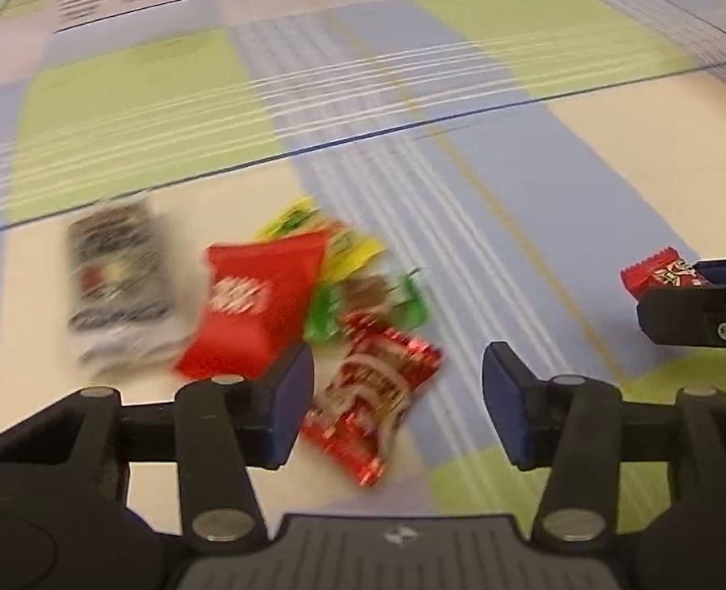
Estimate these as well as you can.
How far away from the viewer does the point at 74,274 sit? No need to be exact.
21 centimeters
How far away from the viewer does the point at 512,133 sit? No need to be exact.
30 centimeters
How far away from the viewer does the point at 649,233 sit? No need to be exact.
25 centimeters
